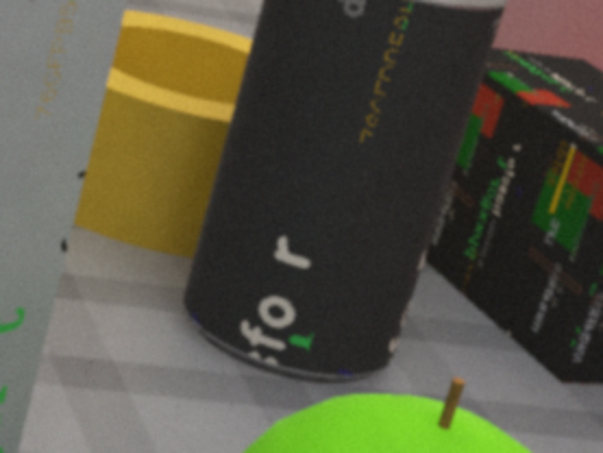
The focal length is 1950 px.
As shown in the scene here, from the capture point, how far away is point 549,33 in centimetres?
165.5

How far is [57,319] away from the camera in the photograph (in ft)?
1.84

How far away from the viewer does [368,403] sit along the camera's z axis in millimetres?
387

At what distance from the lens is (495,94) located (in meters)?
0.66

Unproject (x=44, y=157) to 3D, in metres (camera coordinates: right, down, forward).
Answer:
(-0.051, -0.014, 0.388)

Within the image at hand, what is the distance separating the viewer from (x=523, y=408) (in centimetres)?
59.2

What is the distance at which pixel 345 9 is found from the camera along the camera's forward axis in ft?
1.73

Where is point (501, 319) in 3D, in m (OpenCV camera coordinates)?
(0.066, 0.031, 0.647)

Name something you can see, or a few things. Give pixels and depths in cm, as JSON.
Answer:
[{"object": "can", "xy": [340, 149], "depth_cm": 53.8}, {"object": "box", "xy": [601, 227], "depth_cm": 60.6}]

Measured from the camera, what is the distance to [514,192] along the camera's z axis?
0.65m

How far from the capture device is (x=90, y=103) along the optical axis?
0.39 m
